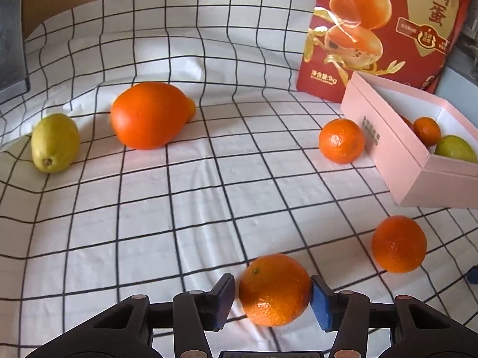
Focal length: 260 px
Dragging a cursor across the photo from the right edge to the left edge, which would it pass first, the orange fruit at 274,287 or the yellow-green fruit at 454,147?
The yellow-green fruit.
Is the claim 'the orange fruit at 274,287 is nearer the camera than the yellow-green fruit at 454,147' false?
No.
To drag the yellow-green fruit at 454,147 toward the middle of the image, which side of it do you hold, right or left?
Left.
